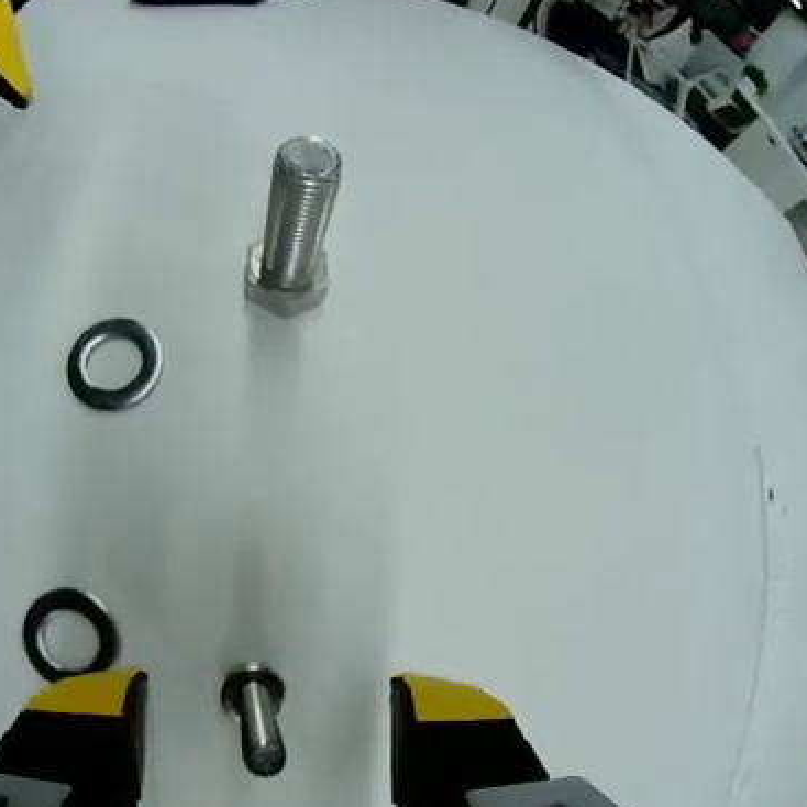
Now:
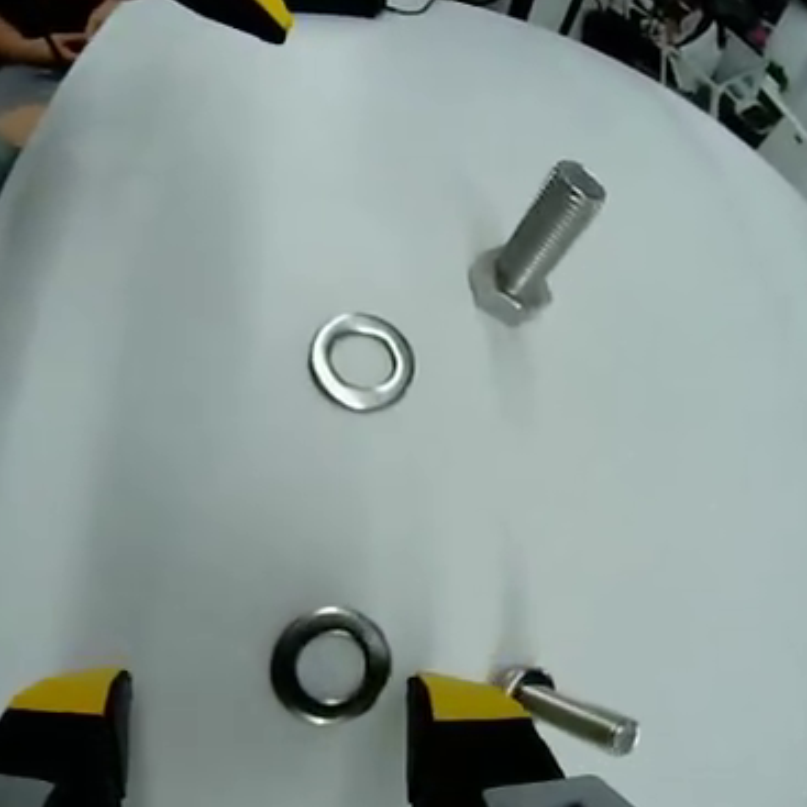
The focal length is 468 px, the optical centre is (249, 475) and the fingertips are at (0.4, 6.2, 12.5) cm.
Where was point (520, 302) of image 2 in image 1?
[286, 292]
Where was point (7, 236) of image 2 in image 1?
out of view
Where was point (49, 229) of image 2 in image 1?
out of view
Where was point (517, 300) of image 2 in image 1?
[281, 291]
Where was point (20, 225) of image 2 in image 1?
out of view
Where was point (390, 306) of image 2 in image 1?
[152, 308]
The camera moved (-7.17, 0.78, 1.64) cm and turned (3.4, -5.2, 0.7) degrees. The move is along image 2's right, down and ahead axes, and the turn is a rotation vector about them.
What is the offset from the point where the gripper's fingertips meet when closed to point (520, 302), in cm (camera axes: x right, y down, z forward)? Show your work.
Same point in image 1: (286, 292)
Lens distortion: too large to triangulate
Depth ≈ 14.0 cm
Right of the camera ≈ 9.7 cm
Down from the camera ≈ -6.3 cm
From the fingertips = (right, down, depth) - fingertips = (9.7, -6.3, 14.0) - (0.4, 6.2, 12.5) = (9.3, -12.5, 1.5) cm
Between the fingers? no
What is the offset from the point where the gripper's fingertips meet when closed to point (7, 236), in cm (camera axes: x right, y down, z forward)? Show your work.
Same point in image 1: out of view, so can't triangulate
Depth ≈ 17.7 cm
Right of the camera ≈ -11.4 cm
Down from the camera ≈ -11.2 cm
From the fingertips = (right, down, depth) - fingertips = (-11.4, -11.2, 17.7) - (0.4, 6.2, 12.5) = (-11.8, -17.4, 5.2) cm
Between the fingers? no
